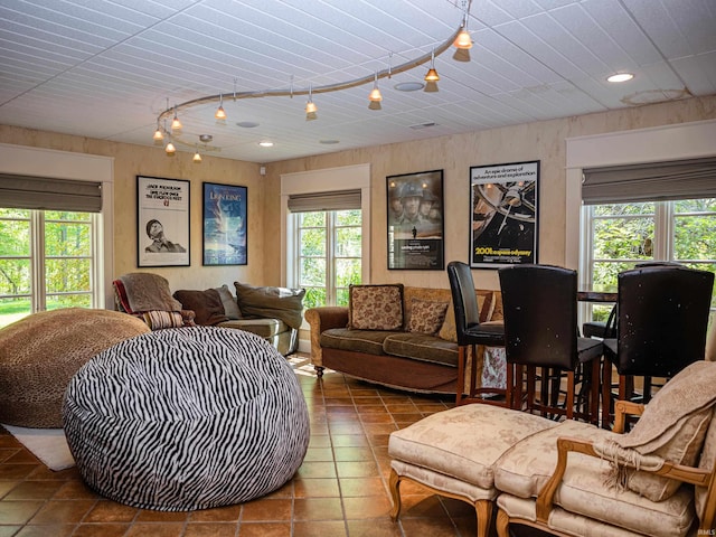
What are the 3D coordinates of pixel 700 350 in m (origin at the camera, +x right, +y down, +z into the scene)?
(1.82, 0.44, 3.00)

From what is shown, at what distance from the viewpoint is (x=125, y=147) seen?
6.14 meters

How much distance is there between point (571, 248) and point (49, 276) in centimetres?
507

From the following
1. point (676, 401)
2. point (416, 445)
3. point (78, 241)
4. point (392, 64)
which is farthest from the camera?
point (78, 241)

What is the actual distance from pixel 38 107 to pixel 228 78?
1928 mm

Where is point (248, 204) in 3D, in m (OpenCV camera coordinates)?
(-1.44, -0.85, 7.46)

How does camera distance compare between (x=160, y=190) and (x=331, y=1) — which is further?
(x=160, y=190)

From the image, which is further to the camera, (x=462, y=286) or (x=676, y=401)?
(x=462, y=286)

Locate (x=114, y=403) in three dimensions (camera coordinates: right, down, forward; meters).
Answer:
(-1.16, 0.65, 2.71)

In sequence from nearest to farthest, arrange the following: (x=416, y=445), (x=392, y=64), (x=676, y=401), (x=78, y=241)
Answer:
1. (x=676, y=401)
2. (x=416, y=445)
3. (x=392, y=64)
4. (x=78, y=241)

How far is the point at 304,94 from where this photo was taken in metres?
4.13

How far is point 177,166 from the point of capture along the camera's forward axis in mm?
6625

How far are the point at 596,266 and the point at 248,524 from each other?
373cm

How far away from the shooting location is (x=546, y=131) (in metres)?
5.10

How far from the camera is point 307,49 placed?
10.7 ft

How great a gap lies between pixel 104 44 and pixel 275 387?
216cm

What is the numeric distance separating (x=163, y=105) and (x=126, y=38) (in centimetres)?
145

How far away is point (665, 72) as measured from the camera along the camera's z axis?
12.1 feet

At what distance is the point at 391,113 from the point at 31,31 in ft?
8.88

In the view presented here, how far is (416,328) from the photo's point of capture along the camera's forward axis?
17.6 feet

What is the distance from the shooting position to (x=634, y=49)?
3268mm

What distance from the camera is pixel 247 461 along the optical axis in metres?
2.76

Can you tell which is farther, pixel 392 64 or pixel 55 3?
pixel 392 64
